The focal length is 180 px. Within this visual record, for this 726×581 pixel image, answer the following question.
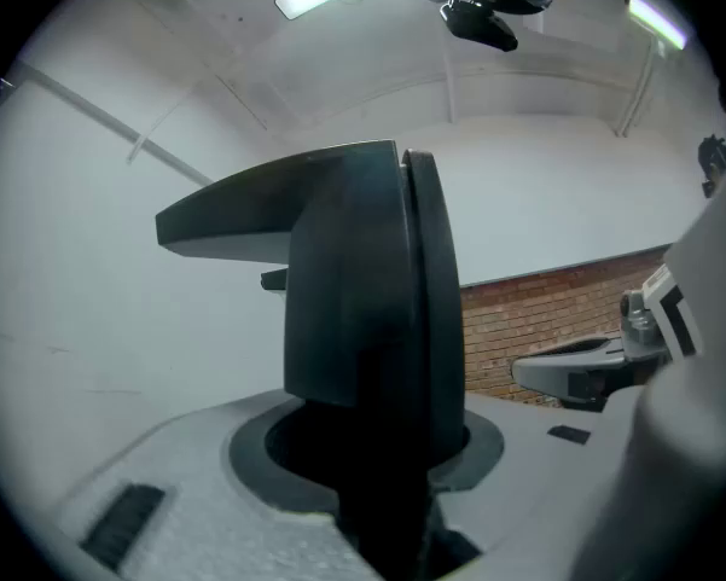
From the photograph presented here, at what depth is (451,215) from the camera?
1.176 metres

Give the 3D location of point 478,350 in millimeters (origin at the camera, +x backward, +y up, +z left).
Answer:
(-1022, -389, -743)

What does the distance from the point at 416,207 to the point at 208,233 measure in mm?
116

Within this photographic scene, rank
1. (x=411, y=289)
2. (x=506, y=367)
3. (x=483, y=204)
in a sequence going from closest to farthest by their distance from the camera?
(x=411, y=289) < (x=506, y=367) < (x=483, y=204)

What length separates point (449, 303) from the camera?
59 millimetres

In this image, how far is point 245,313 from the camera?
111.1 centimetres

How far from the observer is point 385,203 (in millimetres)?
66

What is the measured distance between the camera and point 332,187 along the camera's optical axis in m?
0.071

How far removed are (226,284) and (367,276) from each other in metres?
1.292

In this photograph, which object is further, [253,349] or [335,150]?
[253,349]

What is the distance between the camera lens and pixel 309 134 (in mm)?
1534

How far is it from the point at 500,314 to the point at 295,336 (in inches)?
51.71

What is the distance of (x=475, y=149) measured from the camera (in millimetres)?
1161

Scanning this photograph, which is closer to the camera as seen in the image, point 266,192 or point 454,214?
point 266,192

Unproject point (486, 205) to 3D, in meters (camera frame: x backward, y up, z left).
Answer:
(-1.078, 0.601, -0.872)

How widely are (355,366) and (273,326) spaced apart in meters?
1.447

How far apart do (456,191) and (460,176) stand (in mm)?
153

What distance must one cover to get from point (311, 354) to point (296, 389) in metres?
0.017

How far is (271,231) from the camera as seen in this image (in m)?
0.080

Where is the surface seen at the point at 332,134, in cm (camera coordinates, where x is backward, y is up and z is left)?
(-155.5, 163.9, 31.9)

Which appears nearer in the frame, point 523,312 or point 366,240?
point 366,240

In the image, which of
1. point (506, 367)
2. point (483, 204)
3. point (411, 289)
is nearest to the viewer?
point (411, 289)

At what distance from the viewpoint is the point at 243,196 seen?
0.270 ft
